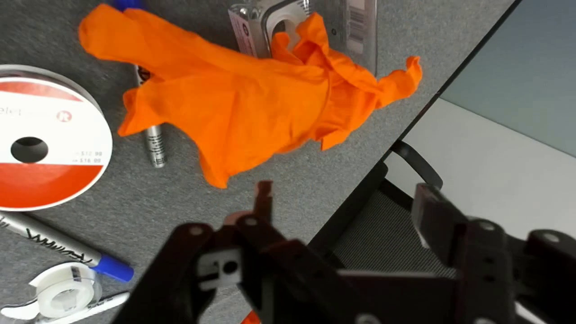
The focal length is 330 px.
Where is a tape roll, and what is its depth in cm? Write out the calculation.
Pixel: (56, 135)
Opposite edges: (56, 73), (56, 204)
Size in pixels = 204 - 73 = 131 px
Actual size ≈ 9.7 cm
Depth = focal length * actual size / size in pixels = 330 * 9.7 / 131 = 24.4 cm
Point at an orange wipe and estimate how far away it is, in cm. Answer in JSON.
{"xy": [250, 105], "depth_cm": 24.4}
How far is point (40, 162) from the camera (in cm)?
23.1
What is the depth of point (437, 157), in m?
1.83
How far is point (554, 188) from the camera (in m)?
1.49
